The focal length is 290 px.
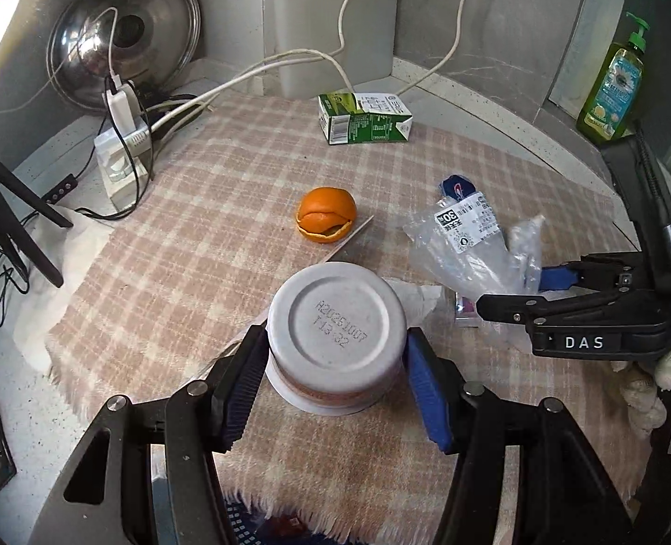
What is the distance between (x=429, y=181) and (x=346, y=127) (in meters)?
0.11

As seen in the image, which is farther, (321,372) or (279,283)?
(279,283)

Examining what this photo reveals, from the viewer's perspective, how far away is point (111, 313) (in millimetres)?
189

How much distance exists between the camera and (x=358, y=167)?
11.88 inches

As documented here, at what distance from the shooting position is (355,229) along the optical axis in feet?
0.83

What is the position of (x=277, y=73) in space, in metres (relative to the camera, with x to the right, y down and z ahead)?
(-0.086, -0.292, 0.346)

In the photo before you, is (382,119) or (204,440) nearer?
(204,440)

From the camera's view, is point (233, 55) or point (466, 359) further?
point (233, 55)

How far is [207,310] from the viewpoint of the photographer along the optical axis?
202 mm

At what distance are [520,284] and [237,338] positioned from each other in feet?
0.68

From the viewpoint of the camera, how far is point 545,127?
35.5 centimetres

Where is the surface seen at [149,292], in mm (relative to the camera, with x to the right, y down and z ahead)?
(-154, 18, 203)

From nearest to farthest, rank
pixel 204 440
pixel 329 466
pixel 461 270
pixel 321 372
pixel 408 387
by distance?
pixel 204 440
pixel 321 372
pixel 329 466
pixel 408 387
pixel 461 270

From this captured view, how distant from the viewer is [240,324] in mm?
200

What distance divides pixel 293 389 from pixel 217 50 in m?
0.58

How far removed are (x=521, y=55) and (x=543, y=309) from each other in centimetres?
46.1

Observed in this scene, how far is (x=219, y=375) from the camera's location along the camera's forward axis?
0.08 meters

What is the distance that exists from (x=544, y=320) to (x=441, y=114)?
428 mm

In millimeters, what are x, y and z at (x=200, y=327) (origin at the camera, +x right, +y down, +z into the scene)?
(-99, 41, 195)

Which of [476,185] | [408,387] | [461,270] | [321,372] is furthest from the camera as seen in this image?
[476,185]

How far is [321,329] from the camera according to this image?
4.16 inches

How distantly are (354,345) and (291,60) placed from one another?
1.070ft

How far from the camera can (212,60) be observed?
0.42 m
